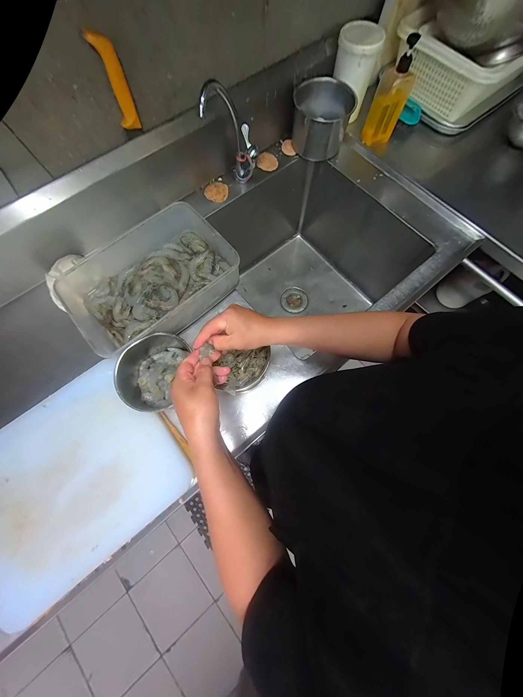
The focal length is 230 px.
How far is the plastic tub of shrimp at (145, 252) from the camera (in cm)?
54.7
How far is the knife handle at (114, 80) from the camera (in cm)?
44.9
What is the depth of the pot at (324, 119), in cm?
67.6
